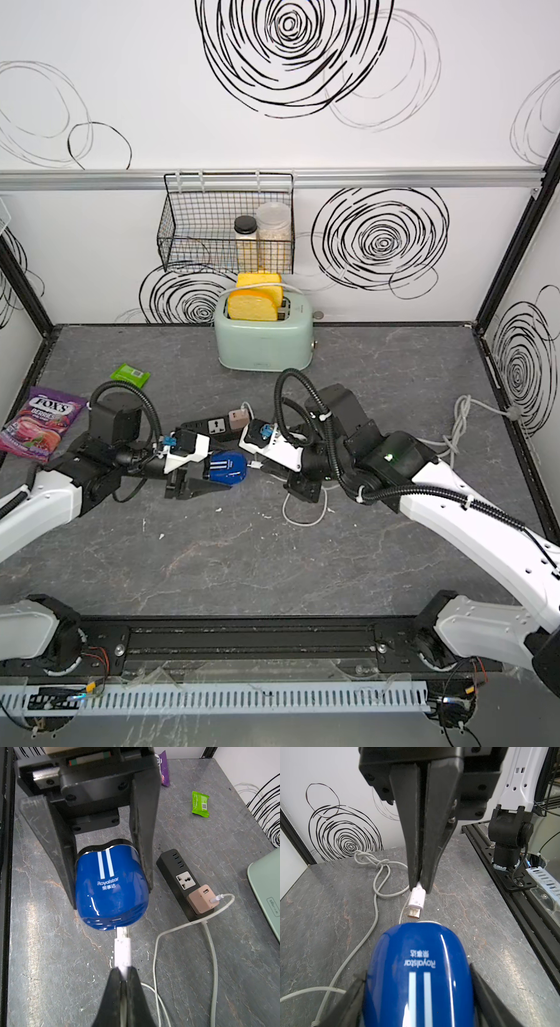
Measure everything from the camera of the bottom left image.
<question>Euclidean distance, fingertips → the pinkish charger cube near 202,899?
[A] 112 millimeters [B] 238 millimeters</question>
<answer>[B]</answer>
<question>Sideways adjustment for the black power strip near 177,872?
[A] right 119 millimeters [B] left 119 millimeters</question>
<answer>[A]</answer>
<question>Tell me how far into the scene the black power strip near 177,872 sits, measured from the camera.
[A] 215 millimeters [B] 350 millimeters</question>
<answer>[B]</answer>
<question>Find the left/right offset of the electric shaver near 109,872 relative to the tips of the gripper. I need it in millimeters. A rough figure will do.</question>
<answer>Left 10 millimeters</answer>
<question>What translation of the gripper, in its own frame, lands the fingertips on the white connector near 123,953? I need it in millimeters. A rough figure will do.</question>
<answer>Left 1 millimeter / up 15 millimeters / forward 3 millimeters</answer>
